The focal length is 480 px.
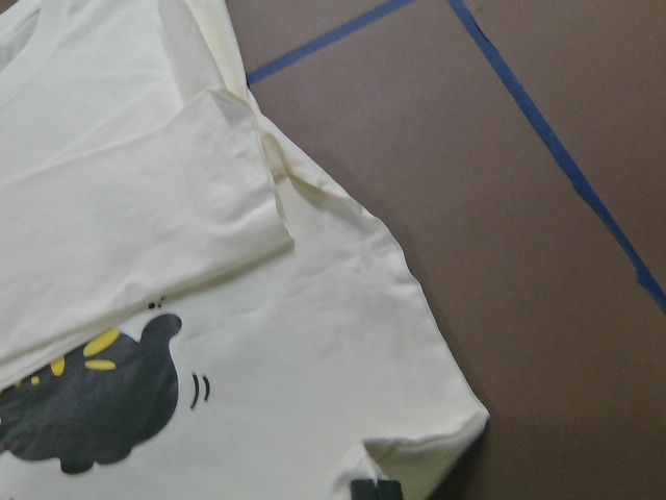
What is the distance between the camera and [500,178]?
323mm

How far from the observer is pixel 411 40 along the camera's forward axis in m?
0.358

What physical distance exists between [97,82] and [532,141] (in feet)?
1.107

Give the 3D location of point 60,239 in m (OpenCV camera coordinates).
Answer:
(-0.203, -0.007, 0.357)

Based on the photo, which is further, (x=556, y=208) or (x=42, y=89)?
(x=42, y=89)

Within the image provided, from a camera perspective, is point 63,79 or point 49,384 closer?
point 49,384

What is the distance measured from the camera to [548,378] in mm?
289

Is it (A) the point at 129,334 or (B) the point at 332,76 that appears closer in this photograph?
(A) the point at 129,334

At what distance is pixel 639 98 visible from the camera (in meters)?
0.322

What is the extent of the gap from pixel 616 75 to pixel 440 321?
0.208m

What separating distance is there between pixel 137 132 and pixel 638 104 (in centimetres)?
35.7

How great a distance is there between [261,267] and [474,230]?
0.144 meters

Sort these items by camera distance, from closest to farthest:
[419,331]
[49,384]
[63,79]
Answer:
1. [419,331]
2. [49,384]
3. [63,79]

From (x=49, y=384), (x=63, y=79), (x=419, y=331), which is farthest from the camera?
(x=63, y=79)

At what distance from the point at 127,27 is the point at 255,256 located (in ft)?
0.767

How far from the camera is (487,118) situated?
13.16 inches

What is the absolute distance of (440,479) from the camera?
0.280 metres

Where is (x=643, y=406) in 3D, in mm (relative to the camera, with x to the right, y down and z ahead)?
(180, 92, 279)

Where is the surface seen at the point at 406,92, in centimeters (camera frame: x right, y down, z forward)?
(5.2, -11.3, 34.8)

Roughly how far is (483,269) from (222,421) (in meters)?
0.193

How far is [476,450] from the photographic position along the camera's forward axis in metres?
0.285

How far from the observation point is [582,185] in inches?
12.35

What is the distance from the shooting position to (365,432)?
0.950 ft
